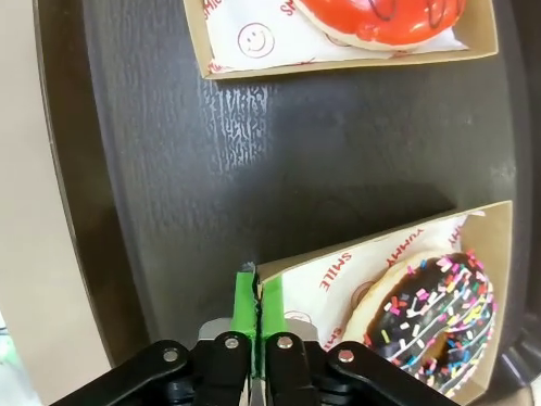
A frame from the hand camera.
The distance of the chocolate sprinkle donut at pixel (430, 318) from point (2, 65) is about forty-nine centimetres.
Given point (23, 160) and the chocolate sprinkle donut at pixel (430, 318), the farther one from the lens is point (23, 160).
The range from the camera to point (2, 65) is thirty-seven centimetres.
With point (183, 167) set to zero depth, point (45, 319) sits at twenty-five centimetres.
